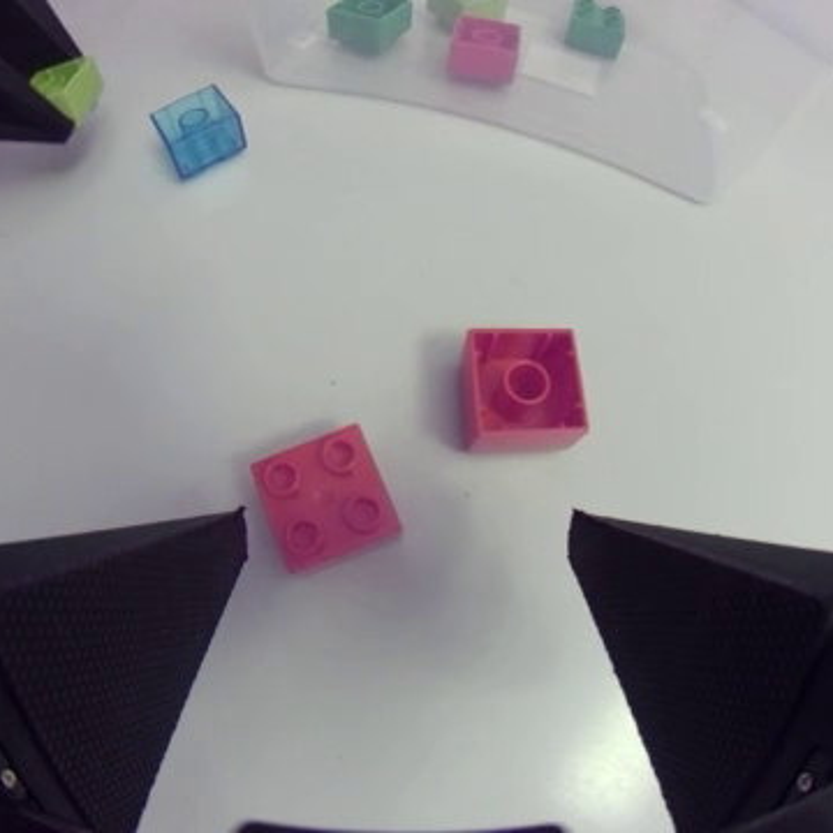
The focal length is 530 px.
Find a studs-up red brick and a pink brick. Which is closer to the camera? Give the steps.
Studs-up red brick: at (325, 491), depth ≈ 13.4 cm
Pink brick: at (482, 47), depth ≈ 17.3 cm
Depths: 13.4 < 17.3
Closer: studs-up red brick
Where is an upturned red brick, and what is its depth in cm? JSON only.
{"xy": [521, 385], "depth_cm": 15.0}
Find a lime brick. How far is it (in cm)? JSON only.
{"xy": [72, 93], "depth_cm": 15.3}
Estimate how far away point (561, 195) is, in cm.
19.9
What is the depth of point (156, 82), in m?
0.226
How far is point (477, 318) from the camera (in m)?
0.175
